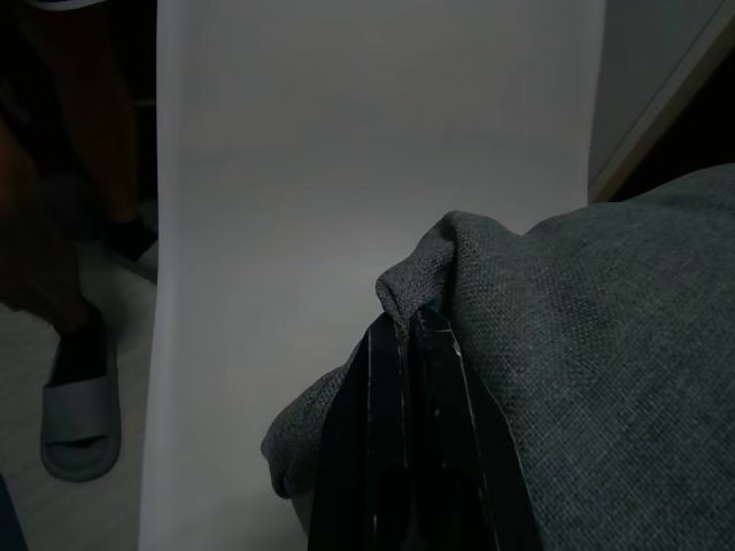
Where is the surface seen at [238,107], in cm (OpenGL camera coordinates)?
(-11.7, 13.9, -38.7)

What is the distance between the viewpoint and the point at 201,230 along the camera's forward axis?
419mm

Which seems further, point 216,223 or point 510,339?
point 216,223

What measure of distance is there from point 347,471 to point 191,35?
37.3 centimetres

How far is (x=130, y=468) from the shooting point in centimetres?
75.6

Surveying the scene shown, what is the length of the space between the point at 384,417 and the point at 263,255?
393 mm

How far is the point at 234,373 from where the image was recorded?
1.389 feet

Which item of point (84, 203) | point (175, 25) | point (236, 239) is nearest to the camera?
point (175, 25)

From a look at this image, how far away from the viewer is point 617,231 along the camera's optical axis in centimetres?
13.6

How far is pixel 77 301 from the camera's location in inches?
28.58

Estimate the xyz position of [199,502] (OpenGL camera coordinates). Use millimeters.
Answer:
(-144, -185, -372)

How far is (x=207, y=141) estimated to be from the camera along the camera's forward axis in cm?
39.0

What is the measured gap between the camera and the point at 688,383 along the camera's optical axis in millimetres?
92

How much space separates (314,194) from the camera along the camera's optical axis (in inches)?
17.73

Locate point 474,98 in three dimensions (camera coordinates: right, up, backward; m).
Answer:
(0.091, 0.165, -0.438)

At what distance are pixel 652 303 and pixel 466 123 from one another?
1.233 feet

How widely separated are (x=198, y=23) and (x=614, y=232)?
1.117 feet

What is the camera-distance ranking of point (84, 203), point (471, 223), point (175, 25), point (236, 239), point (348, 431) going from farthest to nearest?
point (84, 203) → point (236, 239) → point (175, 25) → point (471, 223) → point (348, 431)

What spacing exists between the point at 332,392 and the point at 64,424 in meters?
0.821

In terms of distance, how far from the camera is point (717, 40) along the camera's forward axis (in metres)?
0.566

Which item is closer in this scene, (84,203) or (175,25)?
(175,25)

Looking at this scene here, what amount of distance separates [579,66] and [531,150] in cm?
8.5
